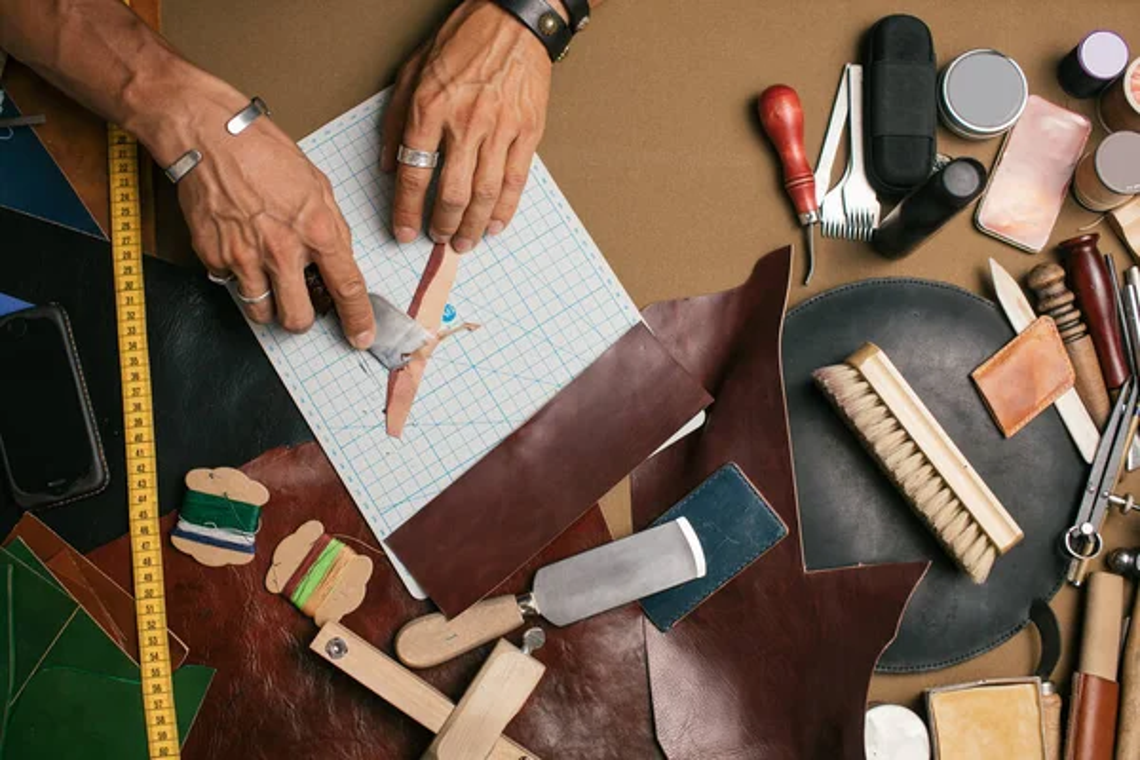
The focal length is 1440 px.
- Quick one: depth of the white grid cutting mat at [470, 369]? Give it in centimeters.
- 93.1cm or so.
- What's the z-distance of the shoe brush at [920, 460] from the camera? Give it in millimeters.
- Estimated at 903mm.
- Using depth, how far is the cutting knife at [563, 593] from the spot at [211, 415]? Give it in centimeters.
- Somewhere around 25.2cm.
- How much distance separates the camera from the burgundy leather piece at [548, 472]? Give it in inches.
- I'd estimate 36.3in.
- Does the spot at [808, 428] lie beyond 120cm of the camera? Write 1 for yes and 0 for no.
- 0
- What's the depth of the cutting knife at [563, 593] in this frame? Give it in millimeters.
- I'd estimate 904mm.
